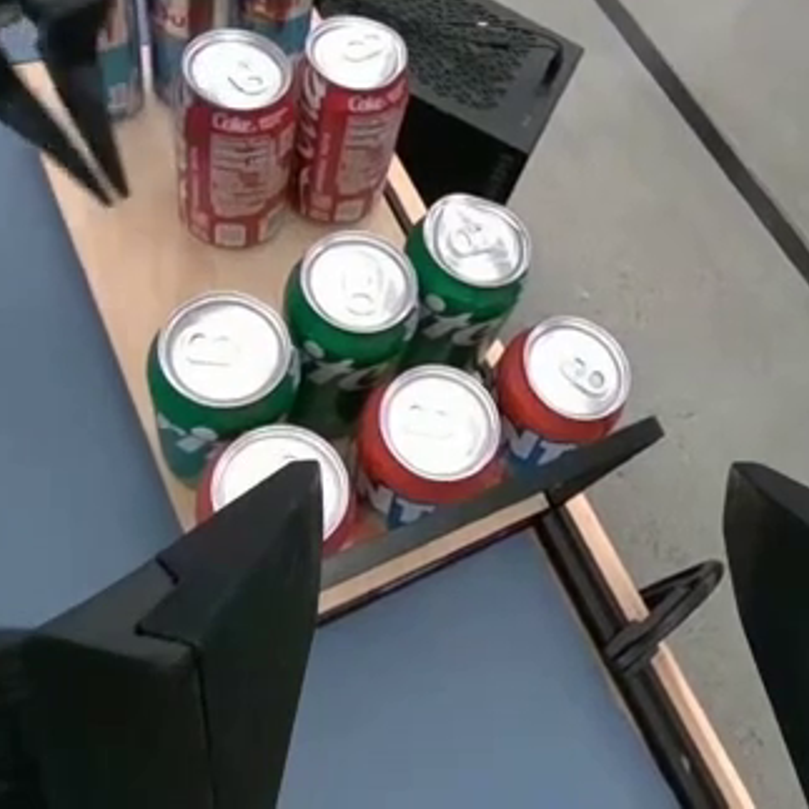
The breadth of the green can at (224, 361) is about 7.0 cm.
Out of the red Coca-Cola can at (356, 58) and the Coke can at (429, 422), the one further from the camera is the red Coca-Cola can.
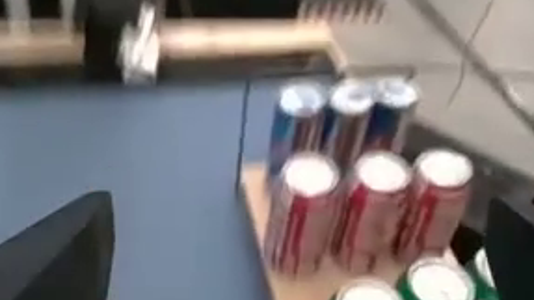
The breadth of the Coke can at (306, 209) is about 6.6 cm.
